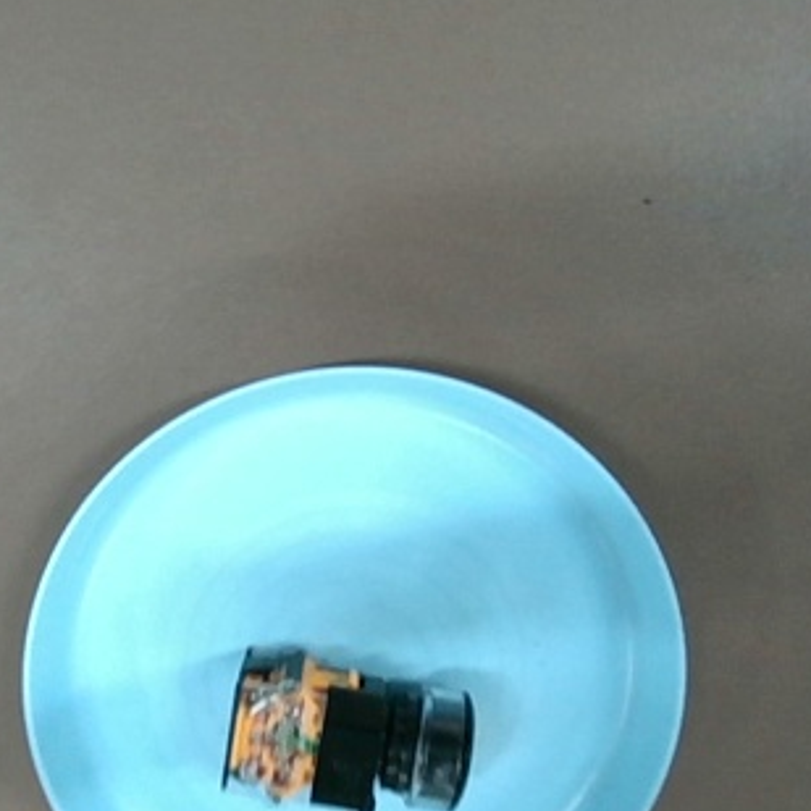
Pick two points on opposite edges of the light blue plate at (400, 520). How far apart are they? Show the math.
Real size ≈ 18.5 cm
Opposite edges: (24, 675), (683, 675)
Size in pixels = 683 - 24 = 659 px
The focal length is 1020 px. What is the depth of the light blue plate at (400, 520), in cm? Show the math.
Depth = focal length × real size / size in pixels = 1020 × 18.5 / 659 = 28.6 cm
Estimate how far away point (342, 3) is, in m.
0.256
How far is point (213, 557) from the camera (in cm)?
29.0
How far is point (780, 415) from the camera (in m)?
0.290
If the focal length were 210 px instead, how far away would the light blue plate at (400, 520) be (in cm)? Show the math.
Depth = focal length × real size / size in pixels = 210 × 18.5 / 659 = 5.9 cm
